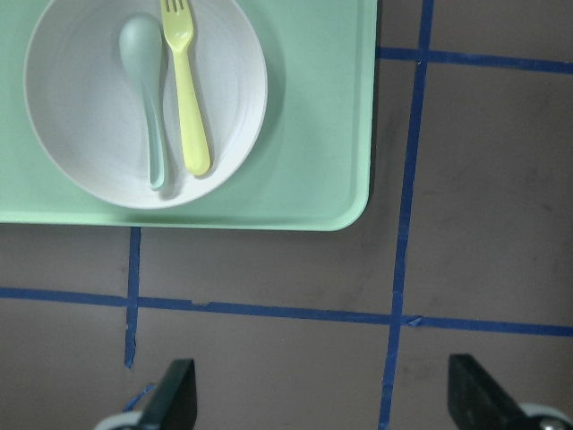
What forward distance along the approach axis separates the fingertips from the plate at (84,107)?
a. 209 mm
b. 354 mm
a

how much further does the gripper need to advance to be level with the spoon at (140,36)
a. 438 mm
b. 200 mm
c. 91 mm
b

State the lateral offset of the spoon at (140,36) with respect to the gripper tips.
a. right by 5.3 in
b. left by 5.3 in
b

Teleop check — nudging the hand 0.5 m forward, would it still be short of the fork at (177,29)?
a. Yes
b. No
b

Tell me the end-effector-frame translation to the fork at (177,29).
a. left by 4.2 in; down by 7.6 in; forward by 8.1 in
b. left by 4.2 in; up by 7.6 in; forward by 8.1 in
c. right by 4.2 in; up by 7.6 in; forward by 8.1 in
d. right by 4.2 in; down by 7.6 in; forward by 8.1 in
b

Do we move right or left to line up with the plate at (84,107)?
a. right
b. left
b

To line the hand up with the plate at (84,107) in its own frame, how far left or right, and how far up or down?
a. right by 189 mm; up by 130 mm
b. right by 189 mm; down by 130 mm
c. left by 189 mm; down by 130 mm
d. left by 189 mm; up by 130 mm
d

